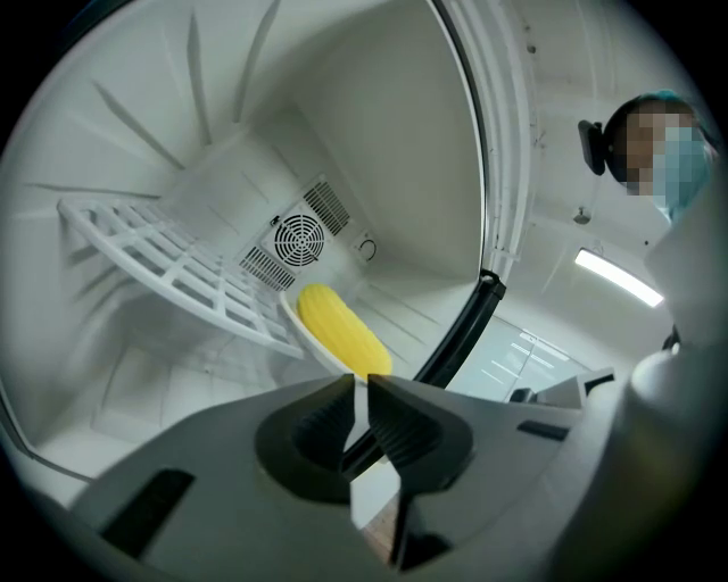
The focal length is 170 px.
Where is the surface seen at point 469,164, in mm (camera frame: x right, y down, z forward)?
(101, -121, 126)

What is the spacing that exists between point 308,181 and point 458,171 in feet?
0.65

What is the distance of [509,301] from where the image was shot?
2.26 meters

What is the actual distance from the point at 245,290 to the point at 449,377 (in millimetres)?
299

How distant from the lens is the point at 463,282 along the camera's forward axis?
0.27 m

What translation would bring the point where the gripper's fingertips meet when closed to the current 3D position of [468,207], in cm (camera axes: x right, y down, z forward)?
(11.3, -15.0, 5.8)

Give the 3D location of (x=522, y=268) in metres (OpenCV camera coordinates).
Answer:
(2.685, -0.375, 2.264)

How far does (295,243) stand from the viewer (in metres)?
0.24

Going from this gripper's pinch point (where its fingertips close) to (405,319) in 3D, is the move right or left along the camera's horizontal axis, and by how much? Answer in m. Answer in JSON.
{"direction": "right", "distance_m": 0.066}

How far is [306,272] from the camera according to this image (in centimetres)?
28.0

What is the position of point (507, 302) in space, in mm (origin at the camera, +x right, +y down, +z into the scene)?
(2311, 191, 2263)

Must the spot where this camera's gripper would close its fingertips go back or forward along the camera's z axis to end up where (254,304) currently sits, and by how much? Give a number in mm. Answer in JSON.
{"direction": "forward", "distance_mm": 23}

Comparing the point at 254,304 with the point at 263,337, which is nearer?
the point at 263,337

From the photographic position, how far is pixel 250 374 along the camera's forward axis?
26.1 cm

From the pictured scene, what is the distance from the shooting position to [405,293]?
31.6cm

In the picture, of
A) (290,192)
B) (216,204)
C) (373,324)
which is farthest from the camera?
(373,324)

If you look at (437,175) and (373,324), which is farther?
(373,324)

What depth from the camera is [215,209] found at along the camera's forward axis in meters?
0.16

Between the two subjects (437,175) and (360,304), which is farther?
(360,304)

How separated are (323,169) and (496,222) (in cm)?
206.3

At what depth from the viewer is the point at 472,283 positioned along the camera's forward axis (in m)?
0.27

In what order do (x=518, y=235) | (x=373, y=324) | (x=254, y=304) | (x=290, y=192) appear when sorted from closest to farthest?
(x=254, y=304) < (x=290, y=192) < (x=373, y=324) < (x=518, y=235)

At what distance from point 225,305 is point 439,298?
11.42 inches

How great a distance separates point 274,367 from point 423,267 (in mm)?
360

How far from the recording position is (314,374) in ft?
1.01

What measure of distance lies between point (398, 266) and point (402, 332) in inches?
5.60

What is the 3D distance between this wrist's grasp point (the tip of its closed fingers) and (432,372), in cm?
18.5
